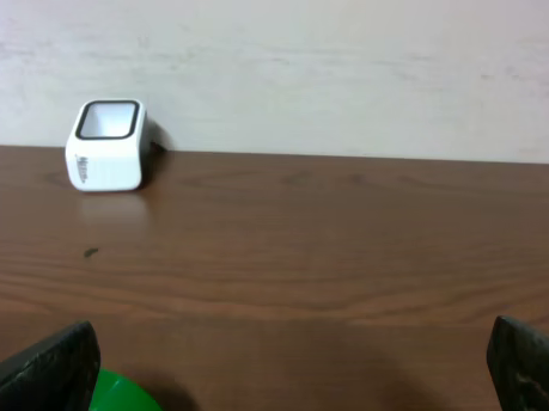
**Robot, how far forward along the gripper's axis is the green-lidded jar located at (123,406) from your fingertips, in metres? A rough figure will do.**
0.06 metres.

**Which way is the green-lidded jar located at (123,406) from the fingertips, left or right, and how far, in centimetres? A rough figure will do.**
Left by 8 centimetres.

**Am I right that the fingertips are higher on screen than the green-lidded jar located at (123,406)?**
Yes.

